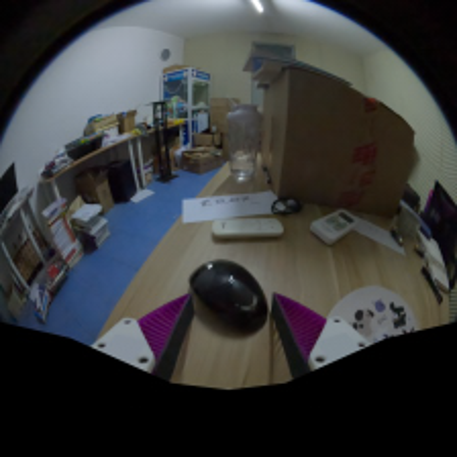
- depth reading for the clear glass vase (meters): 0.388
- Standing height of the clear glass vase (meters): 0.207
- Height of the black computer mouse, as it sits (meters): 0.038
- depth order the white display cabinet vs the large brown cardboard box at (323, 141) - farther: white display cabinet
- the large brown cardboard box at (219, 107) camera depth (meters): 2.628
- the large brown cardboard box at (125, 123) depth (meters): 1.758
